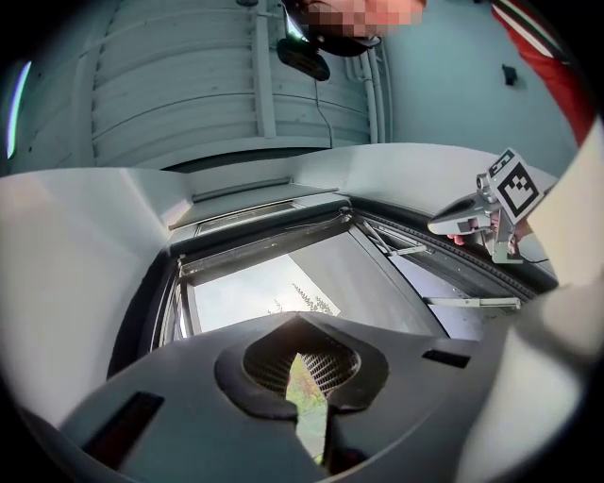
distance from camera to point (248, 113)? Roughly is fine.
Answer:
That's 40 inches.
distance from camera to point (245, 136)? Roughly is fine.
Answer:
That's 44 inches.
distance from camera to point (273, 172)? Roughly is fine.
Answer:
That's 41 inches.
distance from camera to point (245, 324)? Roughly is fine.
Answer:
That's 3 inches.
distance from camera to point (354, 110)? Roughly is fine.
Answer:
That's 56 inches.
